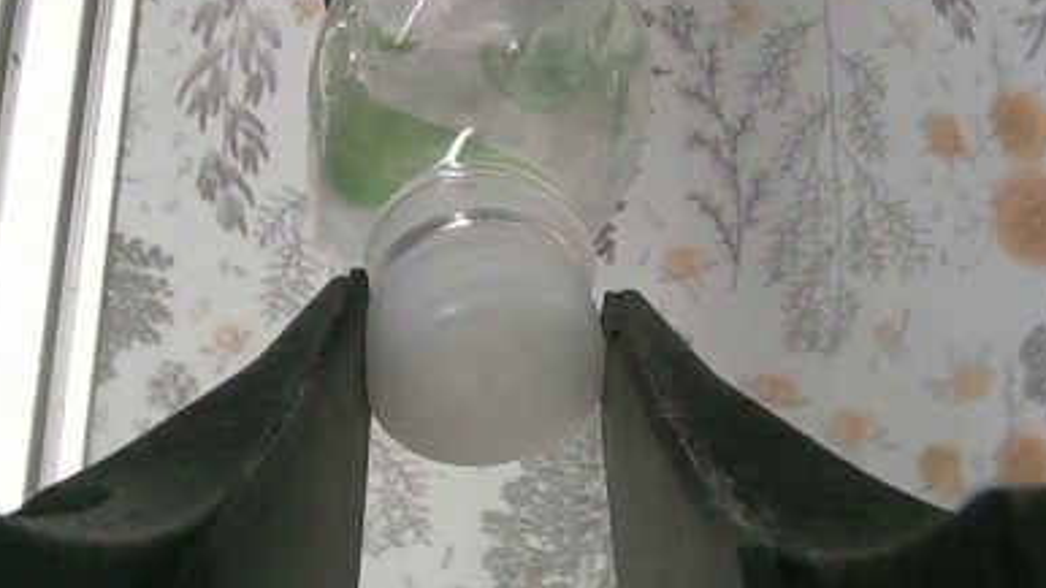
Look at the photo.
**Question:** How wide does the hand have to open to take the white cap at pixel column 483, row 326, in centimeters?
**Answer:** ~3.0cm.

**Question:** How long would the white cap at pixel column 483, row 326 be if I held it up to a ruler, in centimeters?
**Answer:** ~4.2cm.

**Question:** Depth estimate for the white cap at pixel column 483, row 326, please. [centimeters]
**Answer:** ~13.5cm.

